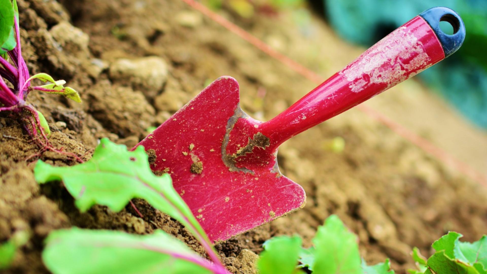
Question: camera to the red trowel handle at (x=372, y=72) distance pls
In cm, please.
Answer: 27.3 centimeters.

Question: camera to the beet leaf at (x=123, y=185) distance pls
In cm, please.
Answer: 22.3 centimeters.

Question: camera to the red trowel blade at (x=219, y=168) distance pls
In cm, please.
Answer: 30.3 centimeters.

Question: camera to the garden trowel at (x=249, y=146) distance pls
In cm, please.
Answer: 30.5 centimeters.

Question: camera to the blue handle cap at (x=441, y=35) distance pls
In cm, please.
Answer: 26.3 centimeters.

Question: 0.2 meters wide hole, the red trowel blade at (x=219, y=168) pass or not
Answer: Yes.

